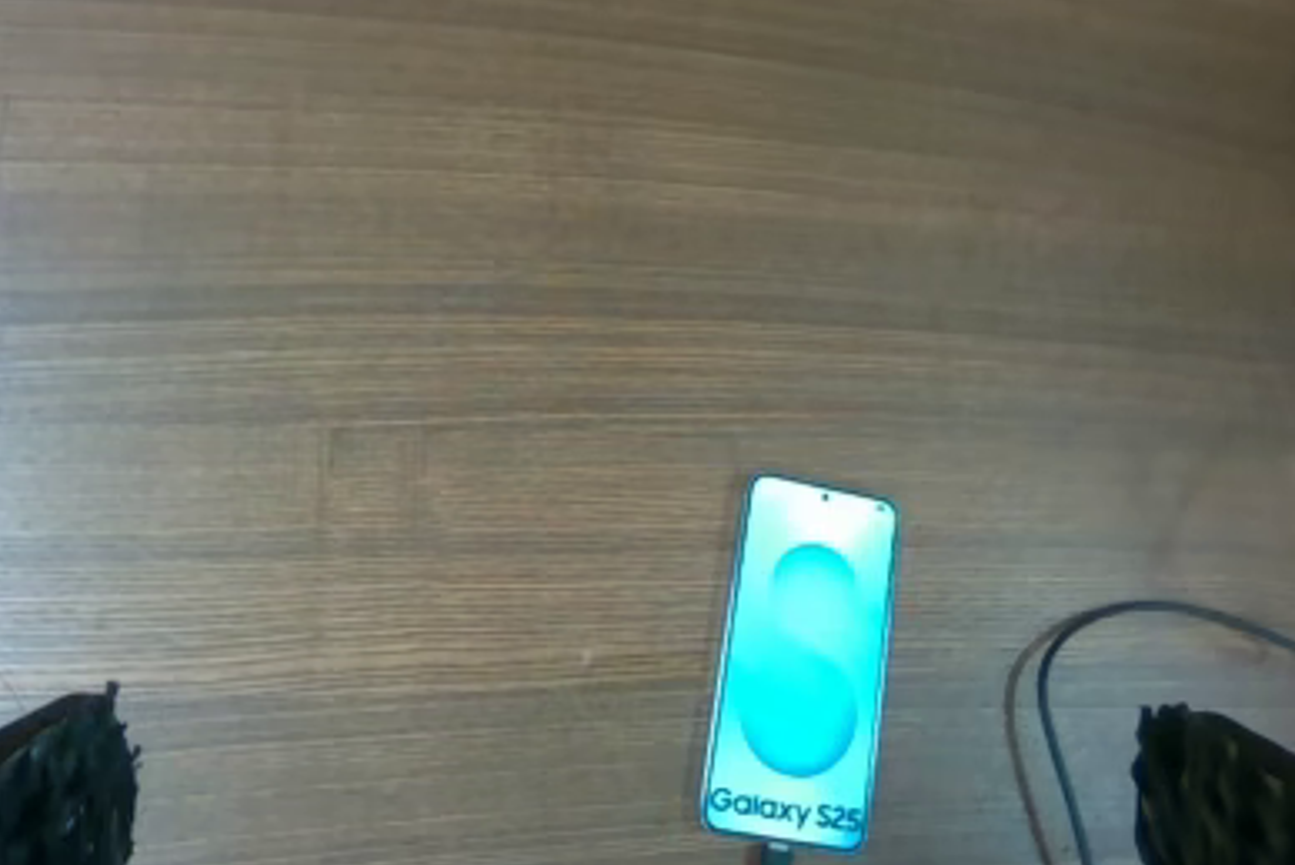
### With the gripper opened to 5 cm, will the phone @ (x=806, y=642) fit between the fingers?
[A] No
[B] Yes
[A] No

